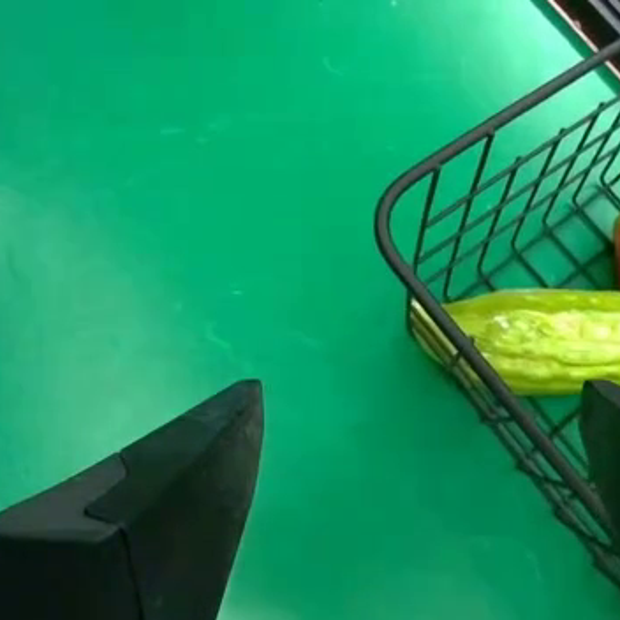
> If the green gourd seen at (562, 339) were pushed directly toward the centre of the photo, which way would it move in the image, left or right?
Left
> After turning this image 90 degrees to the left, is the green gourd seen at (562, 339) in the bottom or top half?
Top
